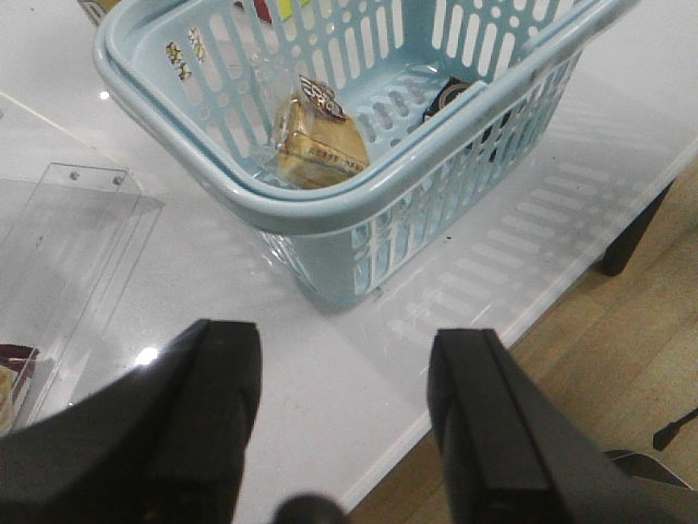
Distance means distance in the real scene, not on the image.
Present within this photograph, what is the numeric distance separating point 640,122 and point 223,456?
0.511 meters

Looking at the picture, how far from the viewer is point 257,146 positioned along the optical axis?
1.586 feet

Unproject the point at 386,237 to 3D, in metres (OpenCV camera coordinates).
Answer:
(0.025, 0.000, 0.360)

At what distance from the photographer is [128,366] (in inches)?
16.01

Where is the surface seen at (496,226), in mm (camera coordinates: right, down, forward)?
(121, -9, 442)

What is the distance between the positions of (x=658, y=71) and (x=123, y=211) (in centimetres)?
51.6

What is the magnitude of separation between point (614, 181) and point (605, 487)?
0.436 metres

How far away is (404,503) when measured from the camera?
1.050 meters

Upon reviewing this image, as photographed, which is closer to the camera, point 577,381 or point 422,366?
point 422,366

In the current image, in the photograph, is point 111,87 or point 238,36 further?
point 238,36

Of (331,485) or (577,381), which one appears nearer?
(331,485)

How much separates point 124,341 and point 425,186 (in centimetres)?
26.1

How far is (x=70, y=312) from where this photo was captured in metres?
0.435

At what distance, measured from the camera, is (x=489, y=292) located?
412 millimetres

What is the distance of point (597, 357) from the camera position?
1.063m

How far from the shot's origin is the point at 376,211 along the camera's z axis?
0.860 feet

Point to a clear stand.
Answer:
(65, 229)

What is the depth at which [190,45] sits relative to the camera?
0.377 m
